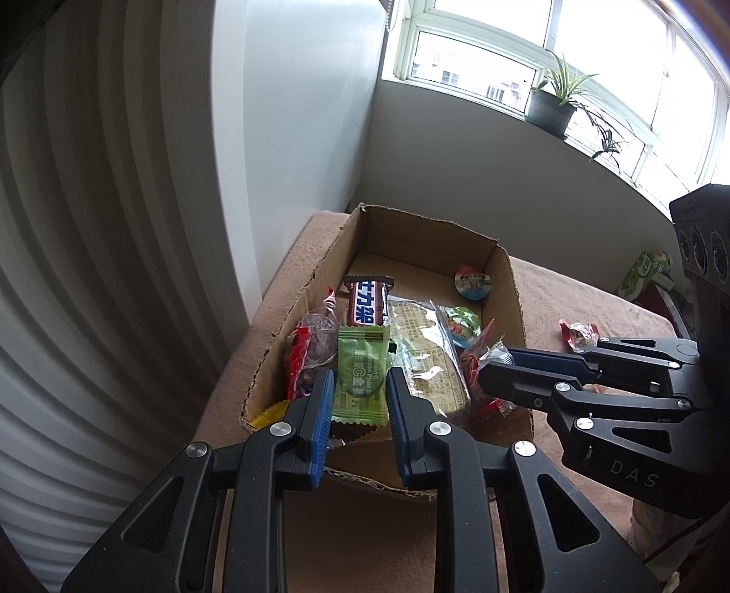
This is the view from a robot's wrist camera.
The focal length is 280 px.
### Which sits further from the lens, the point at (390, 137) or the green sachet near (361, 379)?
The point at (390, 137)

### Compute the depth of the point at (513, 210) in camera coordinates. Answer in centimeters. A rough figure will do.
74 cm

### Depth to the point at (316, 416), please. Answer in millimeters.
86 mm

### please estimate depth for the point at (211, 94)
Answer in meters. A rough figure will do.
0.10 m

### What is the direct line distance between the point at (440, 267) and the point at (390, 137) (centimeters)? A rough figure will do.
54 cm

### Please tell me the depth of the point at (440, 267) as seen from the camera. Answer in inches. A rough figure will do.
13 in

